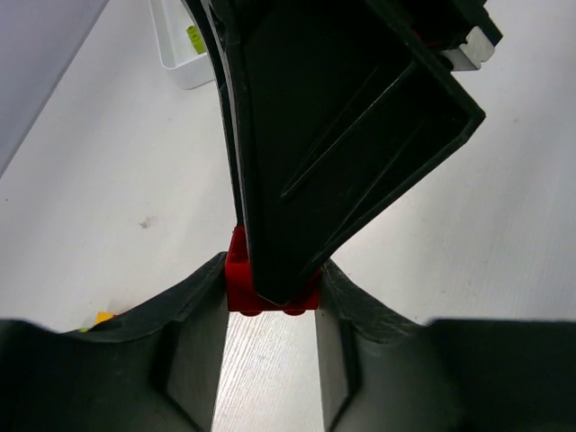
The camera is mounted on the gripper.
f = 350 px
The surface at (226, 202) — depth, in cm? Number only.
40.2
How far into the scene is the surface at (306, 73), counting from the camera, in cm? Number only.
8.5
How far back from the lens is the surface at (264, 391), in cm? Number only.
33.9
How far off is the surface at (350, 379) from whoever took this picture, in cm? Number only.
7.1
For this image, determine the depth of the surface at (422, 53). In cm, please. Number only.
8.0
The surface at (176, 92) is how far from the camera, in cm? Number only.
46.4
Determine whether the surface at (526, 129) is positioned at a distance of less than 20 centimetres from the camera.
no
